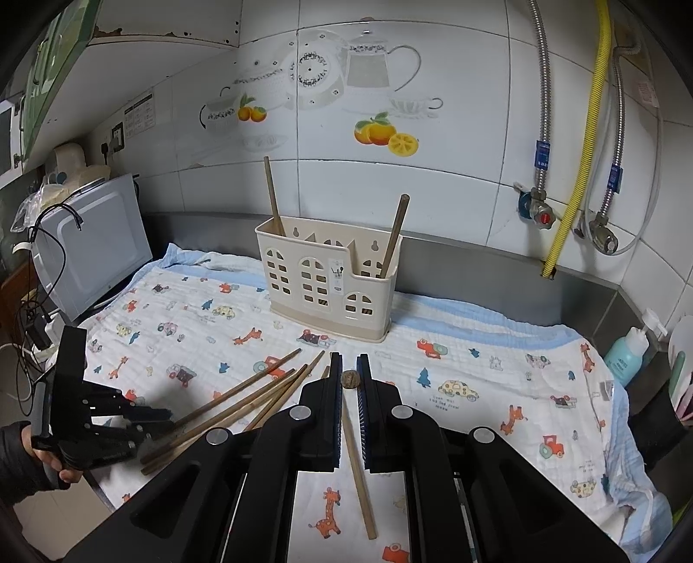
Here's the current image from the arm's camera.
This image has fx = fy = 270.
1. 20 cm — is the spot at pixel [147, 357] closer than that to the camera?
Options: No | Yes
No
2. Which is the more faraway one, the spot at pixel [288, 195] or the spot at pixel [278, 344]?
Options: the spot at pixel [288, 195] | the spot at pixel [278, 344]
the spot at pixel [288, 195]
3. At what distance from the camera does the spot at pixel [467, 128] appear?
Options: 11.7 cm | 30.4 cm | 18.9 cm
30.4 cm
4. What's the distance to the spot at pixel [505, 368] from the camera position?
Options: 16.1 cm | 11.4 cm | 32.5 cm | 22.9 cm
32.5 cm
